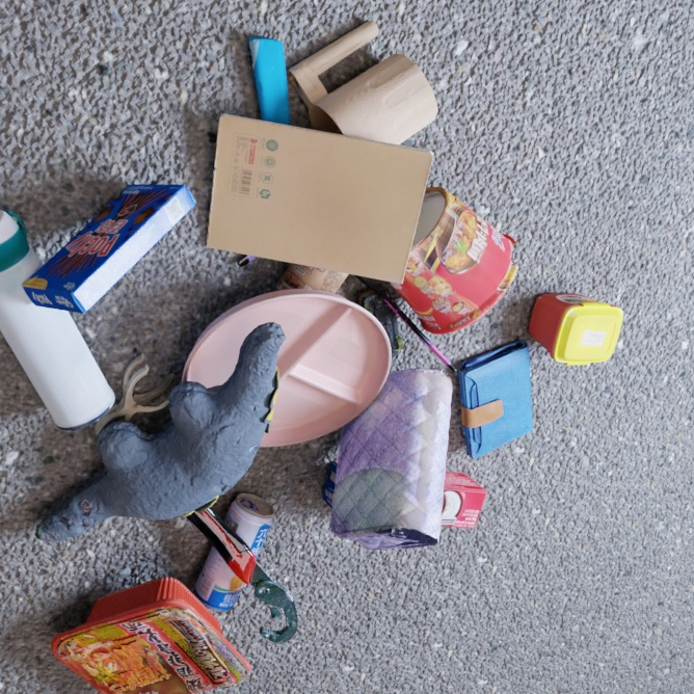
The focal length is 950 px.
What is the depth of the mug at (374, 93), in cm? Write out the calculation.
Edge pixels: (335, 40), (399, 144)
Actual size parallel to the image plane ≈ 12.3 cm
Apparent size = √((399 - 335)² + (144 - 40)²) = 122 px
Distance = focal length × actual size / apparent size = 950 × 12.3 / 122 = 95.8 cm
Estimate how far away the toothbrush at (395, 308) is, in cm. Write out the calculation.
Edge pixels: (360, 276), (455, 370)
Actual size parallel to the image plane ≈ 14.8 cm
Apparent size = √((455 - 360)² + (370 - 276)²) = 134 px
Distance = focal length × actual size / apparent size = 950 × 14.8 / 134 = 104.9 cm
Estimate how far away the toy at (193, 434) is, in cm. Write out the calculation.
Edge pixels: (38, 537), (277, 380)
Actual size parallel to the image plane ≈ 29.8 cm
Apparent size = √((277 - 38)² + (537 - 380)²) = 286 px
Distance = focal length × actual size / apparent size = 950 × 29.8 / 286 = 99.0 cm
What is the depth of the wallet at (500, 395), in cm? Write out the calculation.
Edge pixels: (491, 350), (498, 447)
Actual size parallel to the image plane ≈ 12.4 cm
Apparent size = √((498 - 491)² + (447 - 350)²) = 97 px
Distance = focal length × actual size / apparent size = 950 × 12.4 / 97 = 121.4 cm
